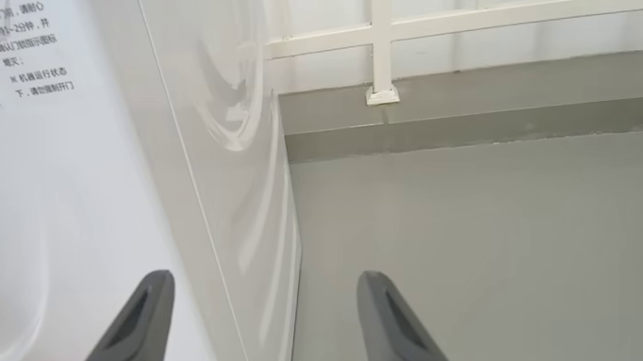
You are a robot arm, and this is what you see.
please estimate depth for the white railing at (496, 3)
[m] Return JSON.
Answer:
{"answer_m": 1.191}
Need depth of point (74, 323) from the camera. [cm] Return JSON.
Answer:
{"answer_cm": 28.7}
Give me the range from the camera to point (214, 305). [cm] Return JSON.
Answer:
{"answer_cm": 31.3}
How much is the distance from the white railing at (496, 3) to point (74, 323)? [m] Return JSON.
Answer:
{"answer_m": 1.173}
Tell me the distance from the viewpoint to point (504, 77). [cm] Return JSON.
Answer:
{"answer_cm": 128.6}
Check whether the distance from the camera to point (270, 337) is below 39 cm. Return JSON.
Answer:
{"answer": false}
